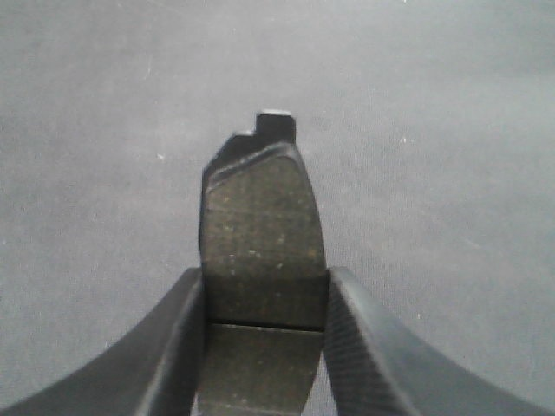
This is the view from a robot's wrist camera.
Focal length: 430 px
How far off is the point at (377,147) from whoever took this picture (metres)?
0.496 m
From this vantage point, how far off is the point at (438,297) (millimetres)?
363 mm
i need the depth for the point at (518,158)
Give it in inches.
19.6 in
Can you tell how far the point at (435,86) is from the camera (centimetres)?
60.1 cm
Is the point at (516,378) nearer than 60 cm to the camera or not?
yes
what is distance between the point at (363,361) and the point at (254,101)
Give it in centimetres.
48.4 cm
